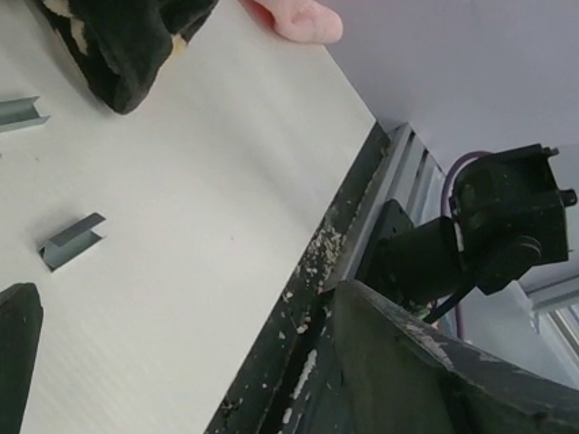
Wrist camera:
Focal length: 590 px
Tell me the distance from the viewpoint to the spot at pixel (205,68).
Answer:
457 millimetres
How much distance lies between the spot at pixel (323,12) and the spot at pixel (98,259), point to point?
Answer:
462 millimetres
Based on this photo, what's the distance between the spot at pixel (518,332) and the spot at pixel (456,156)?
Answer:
229 millimetres
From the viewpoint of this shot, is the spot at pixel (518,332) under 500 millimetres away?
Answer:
nope
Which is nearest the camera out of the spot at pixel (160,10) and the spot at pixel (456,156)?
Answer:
the spot at pixel (160,10)
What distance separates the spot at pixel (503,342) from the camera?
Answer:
690 millimetres
